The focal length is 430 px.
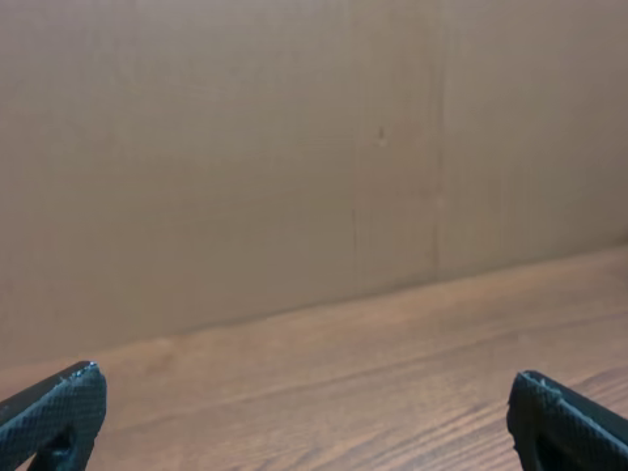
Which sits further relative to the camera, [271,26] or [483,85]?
[483,85]

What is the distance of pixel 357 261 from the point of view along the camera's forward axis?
660mm

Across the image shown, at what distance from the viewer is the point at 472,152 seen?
650mm

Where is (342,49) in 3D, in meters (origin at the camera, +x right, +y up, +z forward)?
(0.035, 0.235, 0.536)

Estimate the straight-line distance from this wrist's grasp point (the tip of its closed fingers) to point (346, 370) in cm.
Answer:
45.0

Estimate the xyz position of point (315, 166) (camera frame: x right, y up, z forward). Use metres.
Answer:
(0.002, 0.094, 0.583)

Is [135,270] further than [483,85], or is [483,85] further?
[483,85]

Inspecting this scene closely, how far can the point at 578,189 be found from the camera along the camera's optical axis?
733mm

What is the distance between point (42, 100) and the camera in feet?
1.529

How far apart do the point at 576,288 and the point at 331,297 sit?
1.248 ft

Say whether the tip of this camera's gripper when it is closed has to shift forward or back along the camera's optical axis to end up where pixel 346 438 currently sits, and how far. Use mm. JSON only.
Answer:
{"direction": "forward", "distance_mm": 335}

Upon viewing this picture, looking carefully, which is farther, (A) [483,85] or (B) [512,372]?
(A) [483,85]

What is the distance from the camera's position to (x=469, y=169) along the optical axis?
0.658 meters

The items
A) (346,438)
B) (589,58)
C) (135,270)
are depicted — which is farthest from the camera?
(589,58)

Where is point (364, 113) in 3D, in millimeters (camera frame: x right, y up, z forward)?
(68, 165, 575)

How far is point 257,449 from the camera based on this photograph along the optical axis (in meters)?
0.425

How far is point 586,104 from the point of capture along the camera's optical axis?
675 millimetres

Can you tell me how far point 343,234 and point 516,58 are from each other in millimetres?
356

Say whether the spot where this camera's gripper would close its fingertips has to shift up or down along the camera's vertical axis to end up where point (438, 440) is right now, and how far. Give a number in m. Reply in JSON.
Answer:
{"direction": "down", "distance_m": 0.170}

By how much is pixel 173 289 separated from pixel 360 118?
1.149 ft

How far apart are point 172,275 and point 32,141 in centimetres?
23.1

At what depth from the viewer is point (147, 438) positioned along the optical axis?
445 millimetres

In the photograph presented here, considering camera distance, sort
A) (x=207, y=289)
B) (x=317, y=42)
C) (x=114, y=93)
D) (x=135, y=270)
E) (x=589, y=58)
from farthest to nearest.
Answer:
(x=589, y=58)
(x=207, y=289)
(x=135, y=270)
(x=317, y=42)
(x=114, y=93)

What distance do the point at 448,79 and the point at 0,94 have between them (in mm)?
549

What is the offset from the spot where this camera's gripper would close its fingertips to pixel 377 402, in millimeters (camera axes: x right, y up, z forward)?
(72, -152, 377)

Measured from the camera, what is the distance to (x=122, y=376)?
541 millimetres

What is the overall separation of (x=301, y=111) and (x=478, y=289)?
39.0 centimetres
